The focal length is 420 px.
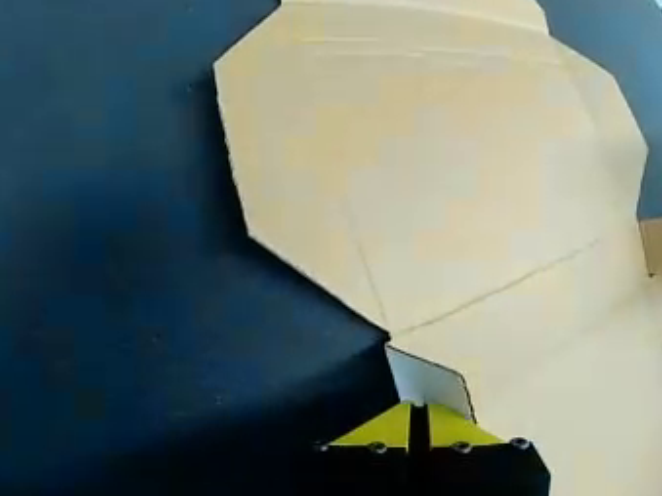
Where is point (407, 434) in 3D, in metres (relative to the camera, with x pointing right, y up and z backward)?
(0.016, -0.044, -0.088)

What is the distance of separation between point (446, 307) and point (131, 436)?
112mm

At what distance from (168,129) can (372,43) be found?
91mm

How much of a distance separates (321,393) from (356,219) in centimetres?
5.7

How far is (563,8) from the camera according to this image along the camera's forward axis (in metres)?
0.246

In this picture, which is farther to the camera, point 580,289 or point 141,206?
point 580,289

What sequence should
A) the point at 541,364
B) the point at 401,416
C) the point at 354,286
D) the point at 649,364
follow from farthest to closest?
the point at 649,364
the point at 541,364
the point at 354,286
the point at 401,416

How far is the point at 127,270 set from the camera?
0.111m

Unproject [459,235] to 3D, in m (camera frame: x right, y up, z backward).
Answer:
(0.048, 0.005, -0.150)

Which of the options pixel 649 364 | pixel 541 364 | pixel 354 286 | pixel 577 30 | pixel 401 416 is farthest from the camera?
pixel 577 30

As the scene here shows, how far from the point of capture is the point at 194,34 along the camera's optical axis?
5.31 inches

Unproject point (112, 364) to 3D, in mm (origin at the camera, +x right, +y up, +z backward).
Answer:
(-64, -32, -103)

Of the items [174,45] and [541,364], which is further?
[541,364]

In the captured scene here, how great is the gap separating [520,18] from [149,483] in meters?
0.293

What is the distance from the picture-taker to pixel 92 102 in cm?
11.7

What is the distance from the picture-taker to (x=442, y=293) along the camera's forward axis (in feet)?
0.463

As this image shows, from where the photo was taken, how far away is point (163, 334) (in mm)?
110

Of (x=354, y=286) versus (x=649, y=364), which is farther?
(x=649, y=364)

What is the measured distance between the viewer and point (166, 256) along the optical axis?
0.116m

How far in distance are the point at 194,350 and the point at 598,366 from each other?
0.587ft

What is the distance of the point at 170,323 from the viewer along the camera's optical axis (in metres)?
0.112

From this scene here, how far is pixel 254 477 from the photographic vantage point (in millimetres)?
108

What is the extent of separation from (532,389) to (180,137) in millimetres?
162
